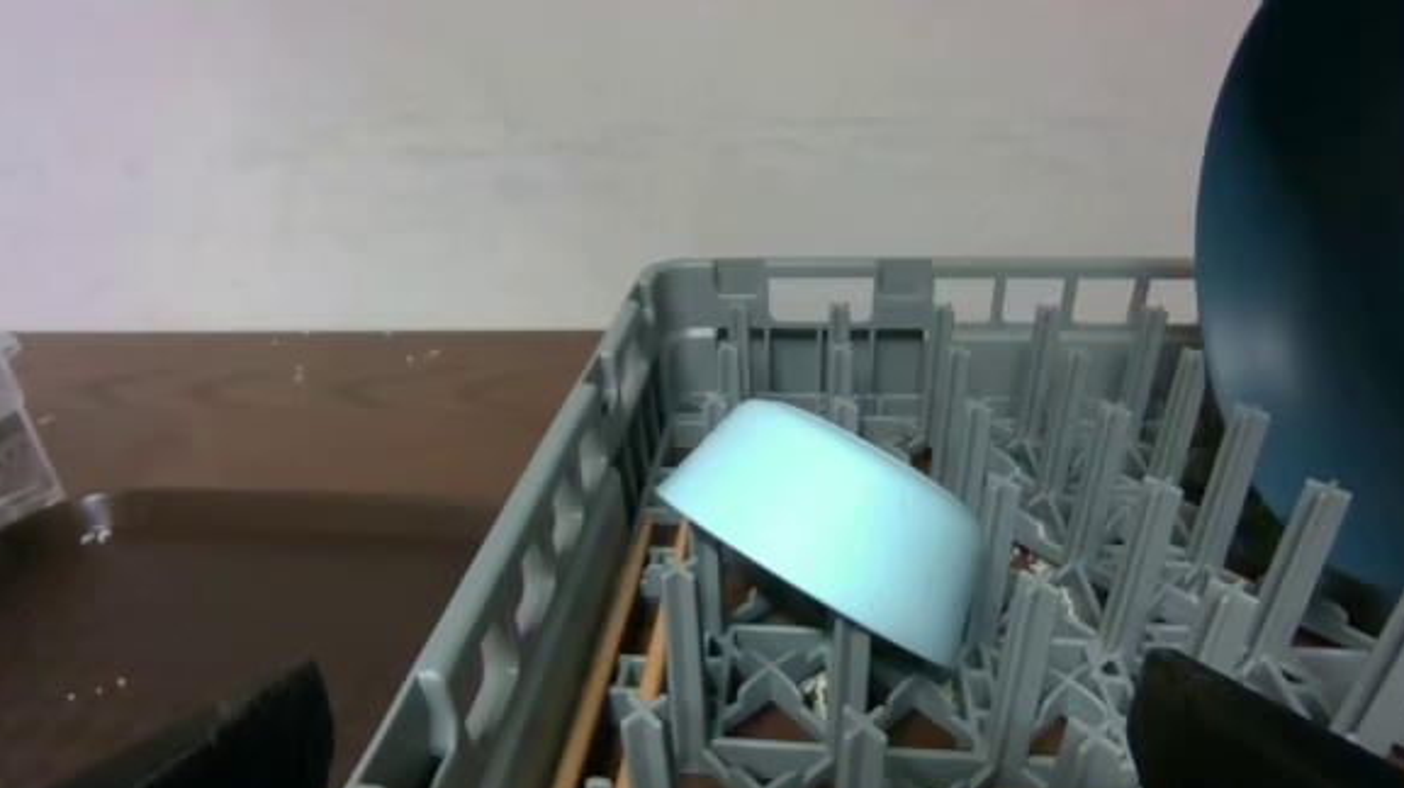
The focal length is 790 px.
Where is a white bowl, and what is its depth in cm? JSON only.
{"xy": [782, 485], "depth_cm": 23.6}
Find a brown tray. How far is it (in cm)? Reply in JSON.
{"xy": [144, 597], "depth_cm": 36.7}
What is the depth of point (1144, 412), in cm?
42.5
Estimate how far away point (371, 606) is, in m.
0.36
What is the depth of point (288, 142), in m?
0.58
